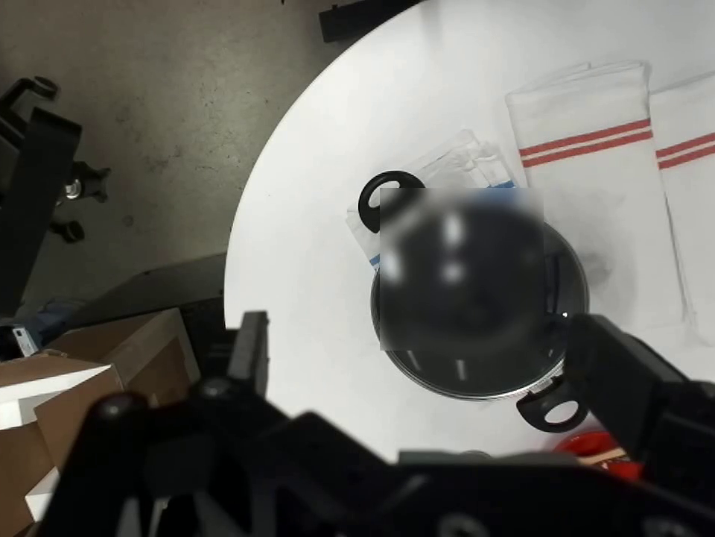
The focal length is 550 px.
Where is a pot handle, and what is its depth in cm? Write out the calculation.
Pixel: (541, 401)
Edge pixels: (539, 392), (568, 430)
Span in the image = √((568 − 539)² + (430 − 392)²) = 48 px
Physical span ≈ 6.3 cm
Depth = focal length × physical span ÷ span in the image = 550 × 6.3 ÷ 48 = 72.2 cm
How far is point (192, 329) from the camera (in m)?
1.189
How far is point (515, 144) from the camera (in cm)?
69.6
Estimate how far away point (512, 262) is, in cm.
63.3
